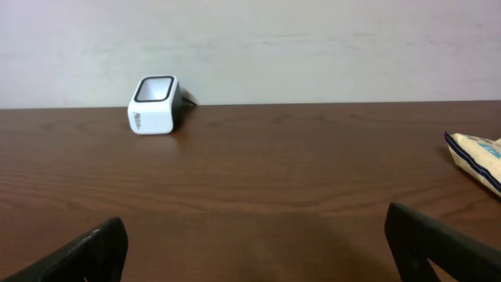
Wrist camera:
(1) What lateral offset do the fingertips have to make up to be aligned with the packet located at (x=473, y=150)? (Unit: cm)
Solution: Right 29.4 centimeters.
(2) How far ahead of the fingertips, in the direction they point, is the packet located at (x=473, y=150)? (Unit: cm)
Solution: 22.5 centimeters.
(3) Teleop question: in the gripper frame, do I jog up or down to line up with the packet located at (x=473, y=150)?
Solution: Down.
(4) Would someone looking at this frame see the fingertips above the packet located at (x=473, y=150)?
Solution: No.
